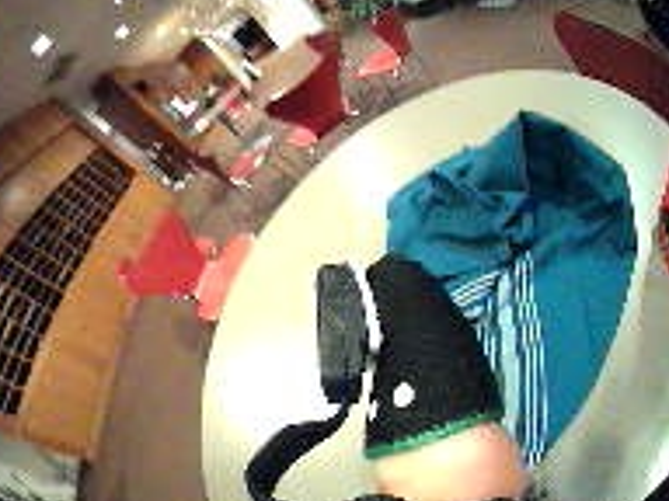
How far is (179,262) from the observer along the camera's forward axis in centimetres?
130.9

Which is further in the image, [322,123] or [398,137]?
[322,123]

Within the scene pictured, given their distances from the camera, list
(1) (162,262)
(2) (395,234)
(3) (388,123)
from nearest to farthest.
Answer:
(2) (395,234) < (3) (388,123) < (1) (162,262)

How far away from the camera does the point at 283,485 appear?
259 mm

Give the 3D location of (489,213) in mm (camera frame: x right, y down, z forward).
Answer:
(178, -41, 294)

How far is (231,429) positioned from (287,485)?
5.19 inches

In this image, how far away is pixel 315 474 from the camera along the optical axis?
0.255 metres

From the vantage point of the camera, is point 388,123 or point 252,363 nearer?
point 252,363

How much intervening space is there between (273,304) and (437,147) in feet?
1.297

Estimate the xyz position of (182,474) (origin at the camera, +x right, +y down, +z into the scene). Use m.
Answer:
(-0.825, 1.365, 1.117)

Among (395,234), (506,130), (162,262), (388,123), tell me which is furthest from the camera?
(162,262)

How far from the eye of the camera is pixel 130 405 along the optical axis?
5.526 feet

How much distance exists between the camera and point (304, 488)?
248mm

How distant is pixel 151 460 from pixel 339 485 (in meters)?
2.001

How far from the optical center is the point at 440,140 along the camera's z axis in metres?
0.458

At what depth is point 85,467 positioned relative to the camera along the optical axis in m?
1.311

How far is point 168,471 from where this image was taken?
1158mm

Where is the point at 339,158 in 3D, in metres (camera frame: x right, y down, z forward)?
(0.017, -0.209, 0.600)

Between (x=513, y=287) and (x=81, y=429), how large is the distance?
126.31 inches

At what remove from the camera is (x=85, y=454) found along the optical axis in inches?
54.10

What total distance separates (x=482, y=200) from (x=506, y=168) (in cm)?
4.6

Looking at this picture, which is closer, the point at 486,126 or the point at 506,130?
the point at 506,130

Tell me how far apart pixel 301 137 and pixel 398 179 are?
1.428m
